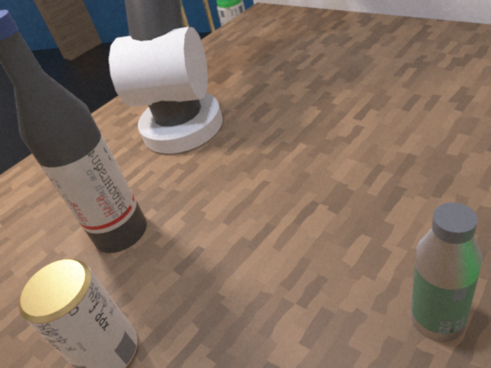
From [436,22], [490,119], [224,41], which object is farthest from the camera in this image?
[224,41]

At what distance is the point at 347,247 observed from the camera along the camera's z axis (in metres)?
0.499

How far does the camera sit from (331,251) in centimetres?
50.0

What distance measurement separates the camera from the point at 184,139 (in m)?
0.683

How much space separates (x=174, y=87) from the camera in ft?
2.086

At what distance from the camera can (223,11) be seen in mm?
1301

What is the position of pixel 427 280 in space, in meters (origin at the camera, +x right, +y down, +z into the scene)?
(0.148, 0.079, 0.352)

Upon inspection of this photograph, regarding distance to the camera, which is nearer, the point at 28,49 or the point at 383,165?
the point at 28,49

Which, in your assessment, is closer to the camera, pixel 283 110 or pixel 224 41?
pixel 283 110

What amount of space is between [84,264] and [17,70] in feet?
0.650

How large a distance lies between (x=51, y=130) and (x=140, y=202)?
0.691ft

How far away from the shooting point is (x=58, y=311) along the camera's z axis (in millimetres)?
362

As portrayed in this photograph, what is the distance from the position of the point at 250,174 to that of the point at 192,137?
0.123 metres

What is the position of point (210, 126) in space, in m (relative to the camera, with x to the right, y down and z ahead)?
(-0.056, -0.093, 0.699)

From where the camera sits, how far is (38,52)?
3.610 meters

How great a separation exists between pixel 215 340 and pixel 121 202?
20.4 centimetres

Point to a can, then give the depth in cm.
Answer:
(77, 316), 37.2 cm

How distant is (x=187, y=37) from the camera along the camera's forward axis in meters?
0.630
